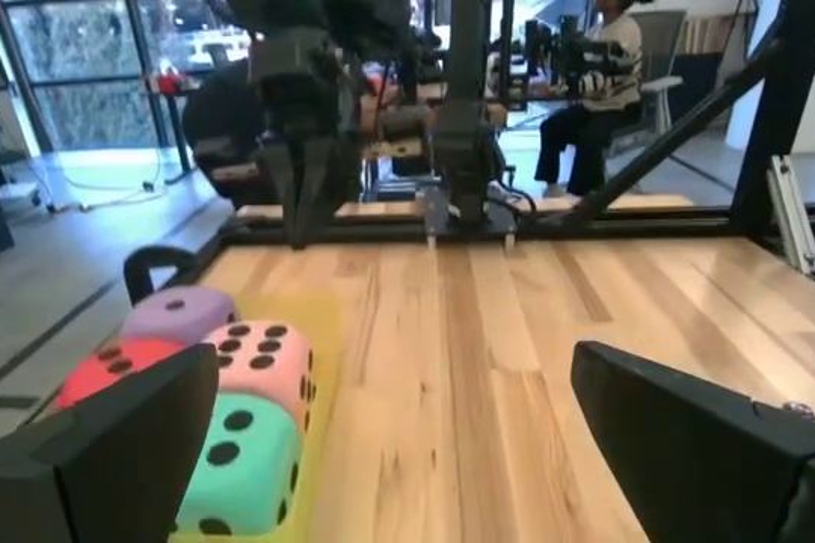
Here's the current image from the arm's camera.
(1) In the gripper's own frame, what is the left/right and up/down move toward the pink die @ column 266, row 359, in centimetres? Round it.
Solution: left 7 centimetres, down 11 centimetres
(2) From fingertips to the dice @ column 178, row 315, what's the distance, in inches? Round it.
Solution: roughly 13 inches
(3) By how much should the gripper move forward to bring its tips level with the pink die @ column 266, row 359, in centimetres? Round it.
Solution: roughly 20 centimetres
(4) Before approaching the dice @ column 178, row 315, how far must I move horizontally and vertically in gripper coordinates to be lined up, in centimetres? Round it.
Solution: left 16 centimetres, down 11 centimetres
